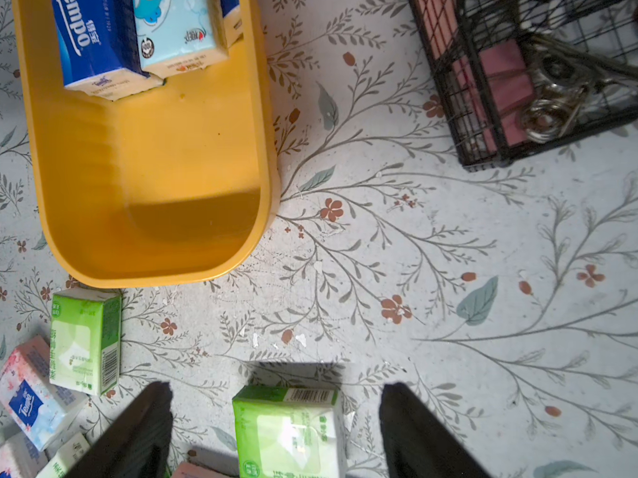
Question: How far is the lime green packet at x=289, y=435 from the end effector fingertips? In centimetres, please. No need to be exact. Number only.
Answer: 15

